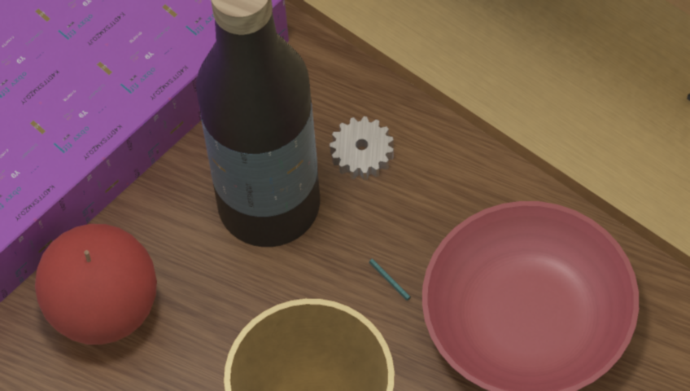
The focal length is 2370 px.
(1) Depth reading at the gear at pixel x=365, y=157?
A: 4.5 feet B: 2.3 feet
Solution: A: 4.5 feet
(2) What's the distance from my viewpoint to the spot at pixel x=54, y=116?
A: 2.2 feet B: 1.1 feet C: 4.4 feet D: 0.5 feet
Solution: C: 4.4 feet
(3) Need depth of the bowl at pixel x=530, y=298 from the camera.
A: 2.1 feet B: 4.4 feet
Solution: B: 4.4 feet
